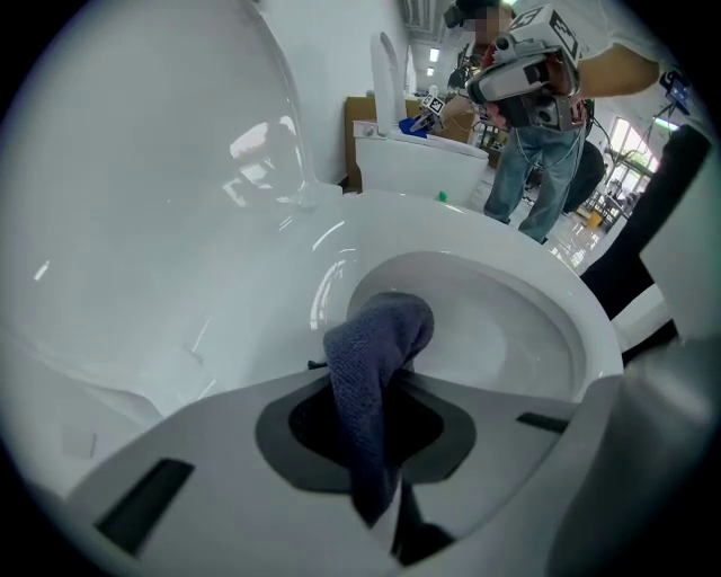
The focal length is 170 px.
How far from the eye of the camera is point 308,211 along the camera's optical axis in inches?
7.70

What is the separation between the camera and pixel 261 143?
0.443 ft

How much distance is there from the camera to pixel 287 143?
16.4 centimetres

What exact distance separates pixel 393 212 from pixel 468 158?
73.6 cm

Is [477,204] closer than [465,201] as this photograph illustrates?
No

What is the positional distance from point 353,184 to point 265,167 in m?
1.224

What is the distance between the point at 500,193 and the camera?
695 mm

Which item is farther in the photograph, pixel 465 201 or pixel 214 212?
pixel 465 201

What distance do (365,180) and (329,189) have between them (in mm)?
750

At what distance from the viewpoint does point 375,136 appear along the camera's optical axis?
62.9 centimetres

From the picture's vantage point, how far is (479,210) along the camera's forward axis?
110.0cm

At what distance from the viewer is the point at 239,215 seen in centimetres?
13.7

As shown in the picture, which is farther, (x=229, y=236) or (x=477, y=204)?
(x=477, y=204)

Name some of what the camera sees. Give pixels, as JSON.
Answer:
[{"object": "cloth", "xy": [377, 373]}]

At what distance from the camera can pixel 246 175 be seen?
132 millimetres

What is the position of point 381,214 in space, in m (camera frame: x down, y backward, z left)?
(-0.090, -0.206, -0.026)

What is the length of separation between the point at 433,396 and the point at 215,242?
0.189 meters

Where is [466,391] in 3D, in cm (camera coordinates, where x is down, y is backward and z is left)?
(4.7, -6.0, -4.6)
